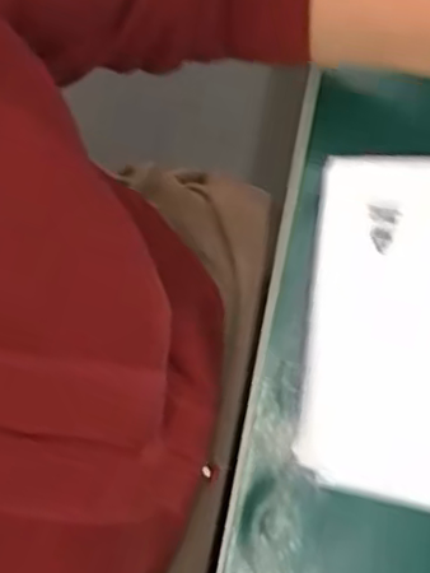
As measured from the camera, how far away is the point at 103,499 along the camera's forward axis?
298mm

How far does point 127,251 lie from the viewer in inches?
13.16

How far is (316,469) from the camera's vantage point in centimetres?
42.5

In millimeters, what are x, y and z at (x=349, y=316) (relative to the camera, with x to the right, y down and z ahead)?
(74, 16, 446)

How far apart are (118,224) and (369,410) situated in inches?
7.10

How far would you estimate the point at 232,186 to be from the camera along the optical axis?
2.015 feet

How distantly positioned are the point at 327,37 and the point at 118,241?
158 mm

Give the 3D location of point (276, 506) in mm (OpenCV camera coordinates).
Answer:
(32, 112, 423)

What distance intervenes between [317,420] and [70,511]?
0.573 ft

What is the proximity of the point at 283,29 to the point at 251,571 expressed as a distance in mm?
278

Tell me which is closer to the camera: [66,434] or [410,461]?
[66,434]

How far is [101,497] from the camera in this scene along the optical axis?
29.7 cm

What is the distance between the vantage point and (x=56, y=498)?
0.940ft

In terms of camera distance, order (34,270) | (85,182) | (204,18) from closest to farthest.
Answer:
(34,270) → (85,182) → (204,18)

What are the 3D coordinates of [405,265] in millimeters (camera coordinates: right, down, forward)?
(105, -12, 446)

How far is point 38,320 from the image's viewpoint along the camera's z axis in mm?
280

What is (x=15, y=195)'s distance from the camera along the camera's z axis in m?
0.283

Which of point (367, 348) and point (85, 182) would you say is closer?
point (85, 182)

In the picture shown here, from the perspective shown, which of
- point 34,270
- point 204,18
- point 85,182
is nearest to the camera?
point 34,270

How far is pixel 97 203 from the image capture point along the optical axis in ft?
1.072

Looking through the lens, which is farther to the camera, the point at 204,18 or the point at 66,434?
the point at 204,18

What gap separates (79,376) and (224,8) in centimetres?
21.7

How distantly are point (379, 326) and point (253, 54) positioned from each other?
0.534 feet
